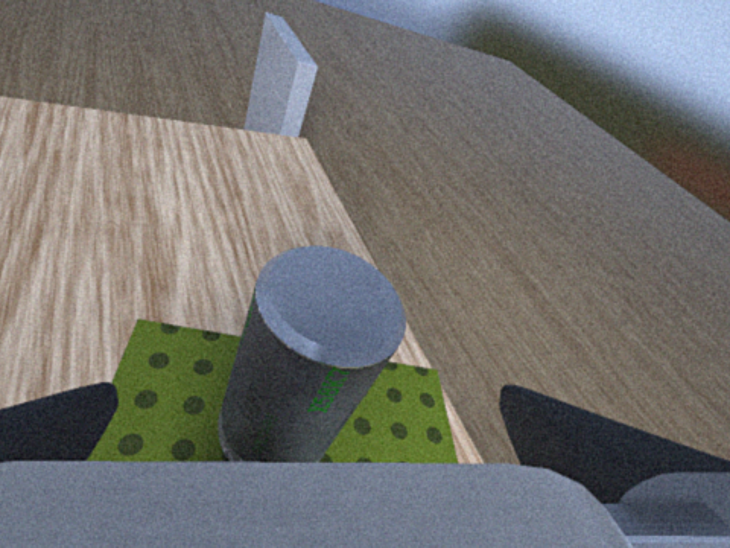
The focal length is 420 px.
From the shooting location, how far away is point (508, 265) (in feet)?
6.066

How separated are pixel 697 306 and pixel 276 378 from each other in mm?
2710

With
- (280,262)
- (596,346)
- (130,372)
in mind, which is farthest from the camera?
(596,346)

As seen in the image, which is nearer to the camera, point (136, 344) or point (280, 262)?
point (280, 262)

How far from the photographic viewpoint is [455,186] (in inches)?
87.77

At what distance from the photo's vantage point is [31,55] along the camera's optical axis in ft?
5.481

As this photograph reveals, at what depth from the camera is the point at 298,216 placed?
41.0cm

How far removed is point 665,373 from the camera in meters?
1.692

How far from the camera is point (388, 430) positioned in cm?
28.0

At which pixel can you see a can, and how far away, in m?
(307, 355), 0.153 m

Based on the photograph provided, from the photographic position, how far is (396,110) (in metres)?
2.730

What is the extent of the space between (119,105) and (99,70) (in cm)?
29.5

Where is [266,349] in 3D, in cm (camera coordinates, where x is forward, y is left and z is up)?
(16.2, 3.8, -2.9)

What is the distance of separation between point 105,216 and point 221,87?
2.029 meters

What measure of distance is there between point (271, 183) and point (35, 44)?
80.19 inches

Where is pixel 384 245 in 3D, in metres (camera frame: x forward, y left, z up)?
(1.619, -0.069, 0.108)

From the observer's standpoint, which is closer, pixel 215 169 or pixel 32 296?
pixel 32 296

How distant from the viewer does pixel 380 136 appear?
2349 millimetres
